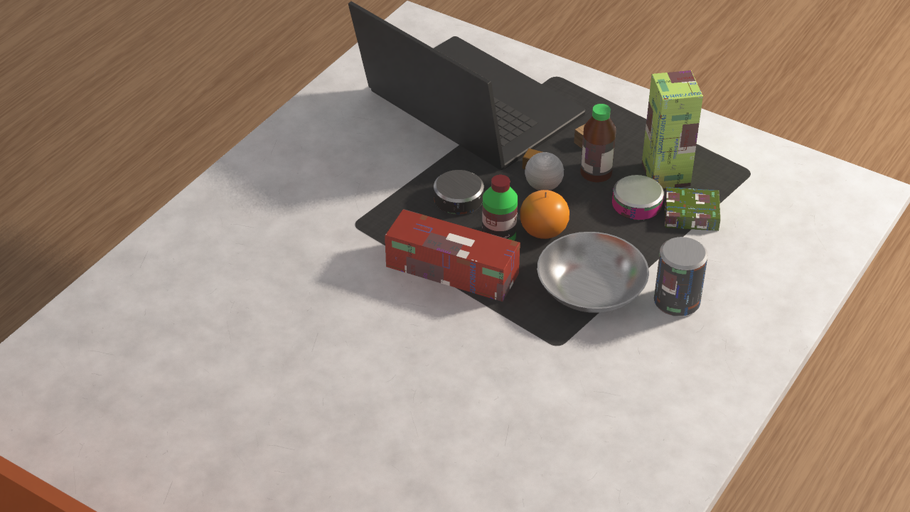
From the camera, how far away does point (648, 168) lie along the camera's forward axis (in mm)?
2651

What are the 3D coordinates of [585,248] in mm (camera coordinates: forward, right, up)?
(2494, 213, 12)

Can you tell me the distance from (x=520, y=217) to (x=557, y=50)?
5.313 ft

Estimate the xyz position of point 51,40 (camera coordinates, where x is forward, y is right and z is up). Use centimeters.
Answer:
(409.9, -108.1, 57.6)

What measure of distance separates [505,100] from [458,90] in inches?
8.87

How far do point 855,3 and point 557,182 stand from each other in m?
1.971

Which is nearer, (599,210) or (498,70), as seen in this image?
(599,210)

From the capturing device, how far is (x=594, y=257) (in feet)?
8.180

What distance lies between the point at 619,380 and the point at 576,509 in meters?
0.257

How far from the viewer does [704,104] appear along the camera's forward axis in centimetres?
390.3

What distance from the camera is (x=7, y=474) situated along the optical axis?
183.0 centimetres

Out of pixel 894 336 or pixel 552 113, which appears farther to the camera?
pixel 894 336

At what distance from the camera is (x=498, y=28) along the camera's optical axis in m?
4.145

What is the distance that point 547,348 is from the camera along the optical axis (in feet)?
7.758

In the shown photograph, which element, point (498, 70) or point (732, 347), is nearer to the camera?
point (732, 347)

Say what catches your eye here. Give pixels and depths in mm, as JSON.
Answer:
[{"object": "can", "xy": [680, 276], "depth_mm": 2351}]

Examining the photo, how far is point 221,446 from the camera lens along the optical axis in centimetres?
222.0

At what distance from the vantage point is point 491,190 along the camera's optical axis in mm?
2479
